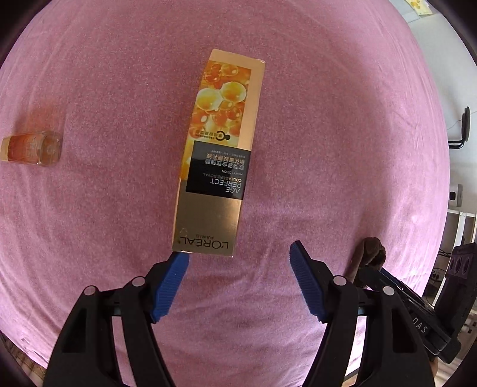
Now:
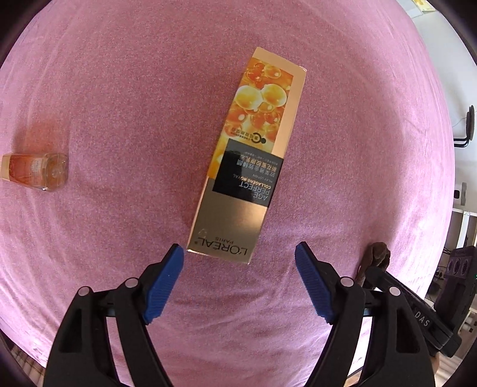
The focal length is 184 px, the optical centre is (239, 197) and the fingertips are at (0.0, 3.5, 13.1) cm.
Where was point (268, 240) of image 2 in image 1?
[245, 218]
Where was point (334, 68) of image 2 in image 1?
[314, 58]
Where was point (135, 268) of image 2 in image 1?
[113, 242]
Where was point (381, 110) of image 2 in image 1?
[364, 99]
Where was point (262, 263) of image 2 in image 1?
[239, 242]
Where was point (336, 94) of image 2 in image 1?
[316, 80]
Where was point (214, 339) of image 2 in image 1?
[192, 327]
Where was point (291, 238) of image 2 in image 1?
[269, 218]
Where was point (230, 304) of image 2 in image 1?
[207, 286]
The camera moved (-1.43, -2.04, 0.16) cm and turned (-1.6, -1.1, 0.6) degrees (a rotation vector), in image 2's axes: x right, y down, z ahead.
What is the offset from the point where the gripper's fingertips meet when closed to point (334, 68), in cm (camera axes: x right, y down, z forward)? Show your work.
In image 1: (314, 58)
Lens distortion: too large to triangulate
Depth by eye: about 12.4 cm
Right of the camera: about 9.0 cm
Down from the camera: about -12.3 cm
From the fingertips = (right, down, depth) - fingertips = (9.0, -12.3, 12.4) - (0.0, 3.5, 13.1) = (9.0, -15.8, -0.7) cm
Between the fingers? no
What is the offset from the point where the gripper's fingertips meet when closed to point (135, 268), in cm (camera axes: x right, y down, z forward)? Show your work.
In image 1: (113, 242)
Lens distortion: too large to triangulate
Depth by eye: about 11.1 cm
Right of the camera: about -7.6 cm
Down from the camera: about 5.2 cm
From the fingertips = (right, down, depth) - fingertips = (-7.6, 5.2, 11.1) - (0.0, 3.5, 13.1) = (-7.6, 1.7, -2.0) cm
Between the fingers? no
